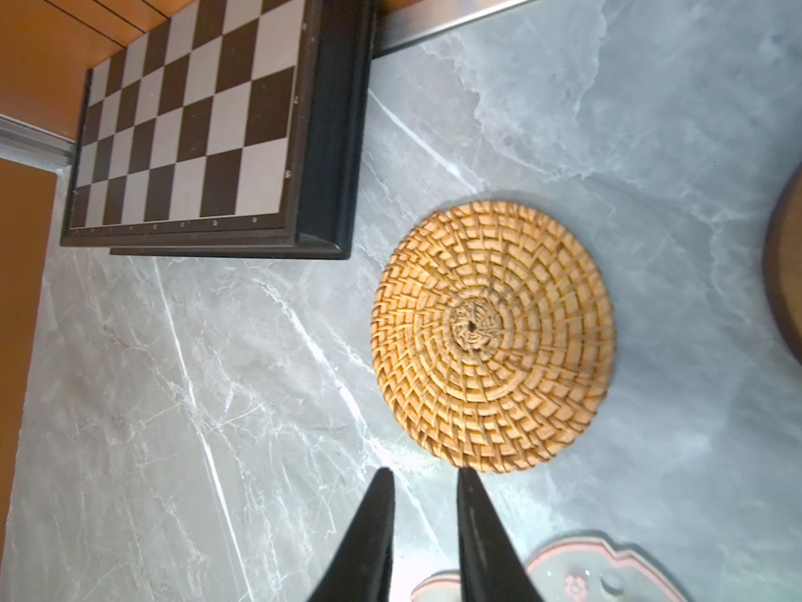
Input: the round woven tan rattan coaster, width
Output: Roughly 104 mm
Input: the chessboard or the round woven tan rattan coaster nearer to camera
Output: The round woven tan rattan coaster
